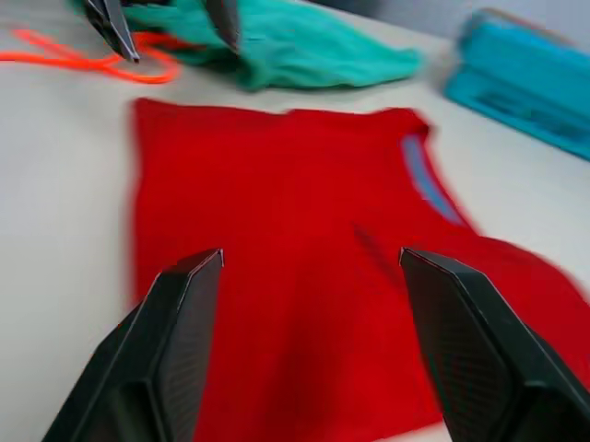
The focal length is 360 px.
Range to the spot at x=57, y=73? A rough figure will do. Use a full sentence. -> The estimated depth of the spot at x=57, y=73 from the camera is 0.27 m.
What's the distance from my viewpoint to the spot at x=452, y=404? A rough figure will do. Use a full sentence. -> The distance between the camera and the spot at x=452, y=404 comes out to 0.07 m.
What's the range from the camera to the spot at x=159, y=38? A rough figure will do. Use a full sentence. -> The depth of the spot at x=159, y=38 is 0.33 m.
